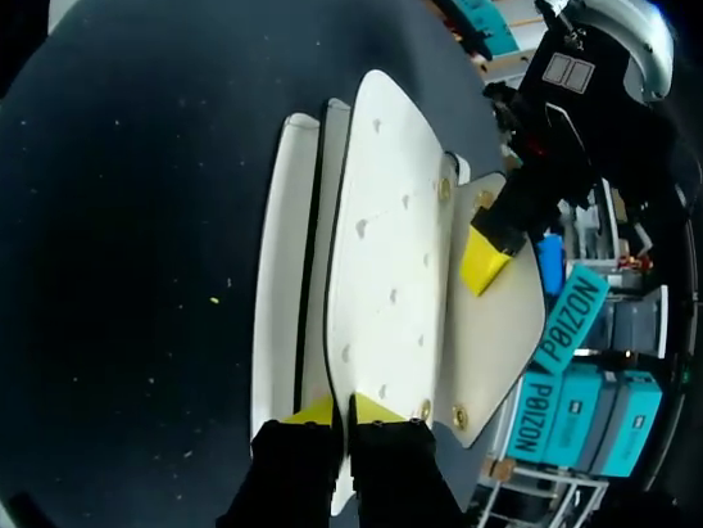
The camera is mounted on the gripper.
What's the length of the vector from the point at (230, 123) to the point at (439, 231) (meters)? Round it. Somewhere around 0.14 m.
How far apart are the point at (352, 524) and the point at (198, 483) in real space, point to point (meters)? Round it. Best guess: 0.15 m.
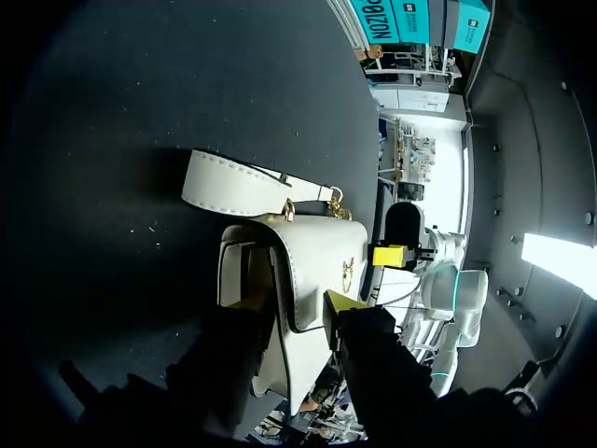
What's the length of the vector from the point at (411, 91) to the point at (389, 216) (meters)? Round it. Somewhere around 4.10 m.
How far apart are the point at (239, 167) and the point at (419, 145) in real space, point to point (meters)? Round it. Best guess: 4.55 m.
